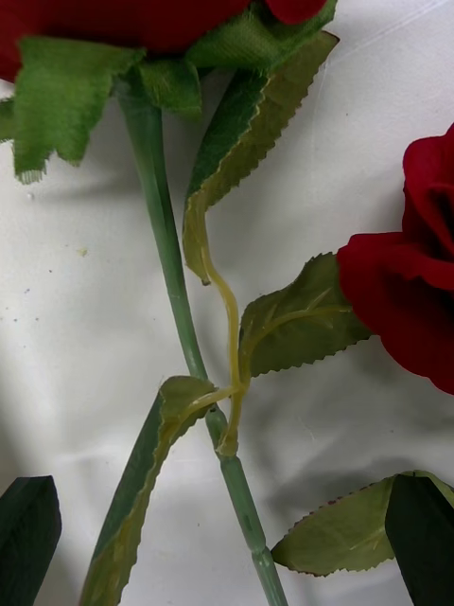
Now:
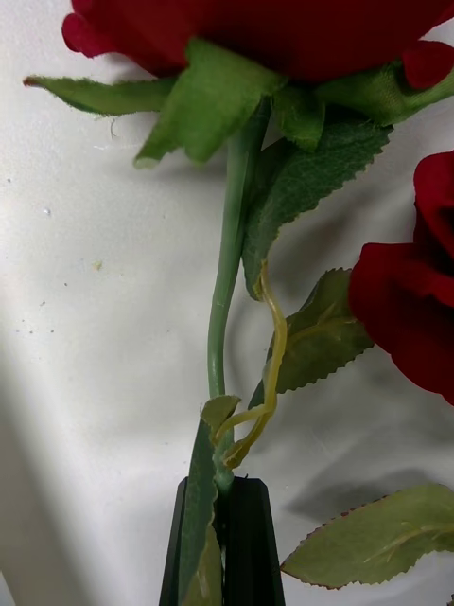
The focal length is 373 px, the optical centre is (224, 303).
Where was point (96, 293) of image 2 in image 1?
[82, 280]
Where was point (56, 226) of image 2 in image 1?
[40, 212]
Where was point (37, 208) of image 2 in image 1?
[20, 194]
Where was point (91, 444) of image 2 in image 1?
[77, 433]
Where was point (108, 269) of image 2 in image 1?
[93, 256]
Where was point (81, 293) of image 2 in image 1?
[66, 280]
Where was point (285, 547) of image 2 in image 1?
[274, 536]
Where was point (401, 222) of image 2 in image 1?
[389, 209]
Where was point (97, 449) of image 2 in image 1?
[84, 438]
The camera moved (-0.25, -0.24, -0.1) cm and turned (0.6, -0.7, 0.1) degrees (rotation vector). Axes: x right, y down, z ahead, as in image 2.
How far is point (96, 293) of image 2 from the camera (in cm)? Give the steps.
Match in image 1: (82, 280)
Lens distortion: small
Corrected for the turn = (82, 280) rotated by (-0.6, 0.7, -0.1) degrees = (87, 284)
Disparity in x = 87 - 96 = -9 px, too small to triangulate
Depth ≈ 11.0 cm
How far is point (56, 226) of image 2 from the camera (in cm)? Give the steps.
Match in image 1: (40, 212)
Lens distortion: small
Corrected for the turn = (40, 212) rotated by (-0.6, 0.7, -0.1) degrees = (46, 217)
Disparity in x = 46 - 56 = -10 px
Pixels from centre = 46 - 224 = -178 px
Depth = (focal length * move right - pixels from centre * move ahead) / disparity = (373 * (-0.25) - (-178) * (-0.1)) / (-10) = (-93.25 - 17.8) / (-10) = -111.05 / (-10) = 11.1 cm
